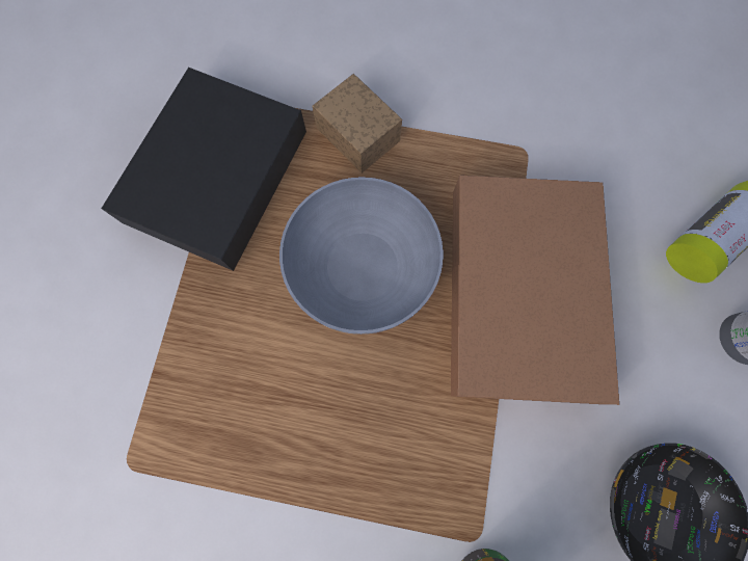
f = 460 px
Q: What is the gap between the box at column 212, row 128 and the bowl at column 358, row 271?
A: 1.7 in
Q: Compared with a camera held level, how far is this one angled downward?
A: 76 deg
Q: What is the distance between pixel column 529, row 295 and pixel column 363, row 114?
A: 9.1 in
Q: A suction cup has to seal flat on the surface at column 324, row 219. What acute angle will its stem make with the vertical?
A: 44 deg
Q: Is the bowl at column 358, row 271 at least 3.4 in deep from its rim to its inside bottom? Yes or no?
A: No
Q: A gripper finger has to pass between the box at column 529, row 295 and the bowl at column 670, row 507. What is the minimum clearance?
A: 1.6 in
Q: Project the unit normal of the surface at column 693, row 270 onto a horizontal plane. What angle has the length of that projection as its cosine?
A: 0 deg
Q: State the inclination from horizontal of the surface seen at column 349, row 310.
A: 33 deg
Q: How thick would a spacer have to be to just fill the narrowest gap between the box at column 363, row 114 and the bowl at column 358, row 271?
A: 1.1 in
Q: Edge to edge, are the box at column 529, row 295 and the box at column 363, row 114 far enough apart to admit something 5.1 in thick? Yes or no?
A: No
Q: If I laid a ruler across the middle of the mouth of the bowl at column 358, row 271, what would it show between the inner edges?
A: 5.5 in
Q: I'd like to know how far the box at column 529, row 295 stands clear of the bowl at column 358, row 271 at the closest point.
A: 0.7 in
